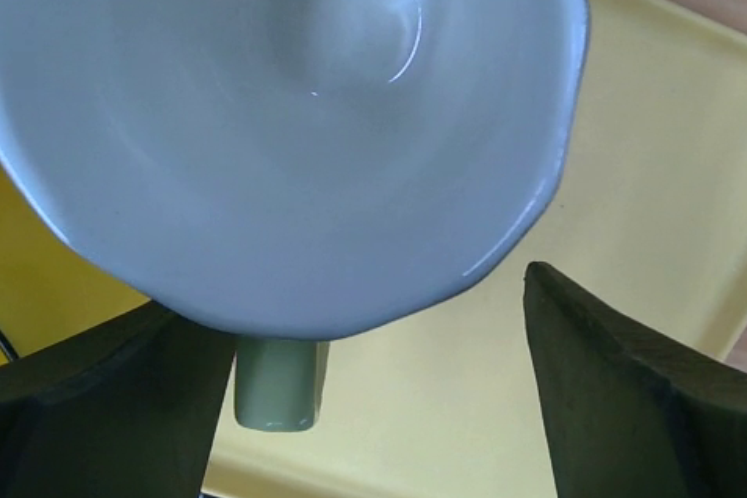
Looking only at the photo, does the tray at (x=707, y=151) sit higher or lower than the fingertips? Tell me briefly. In the photo, the tray at (x=707, y=151) appears higher than the fingertips.
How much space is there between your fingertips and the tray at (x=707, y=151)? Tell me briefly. 4.8 inches from the fingertips.
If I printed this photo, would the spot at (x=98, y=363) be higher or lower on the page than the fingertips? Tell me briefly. In the photo, the spot at (x=98, y=363) appears lower than the fingertips.
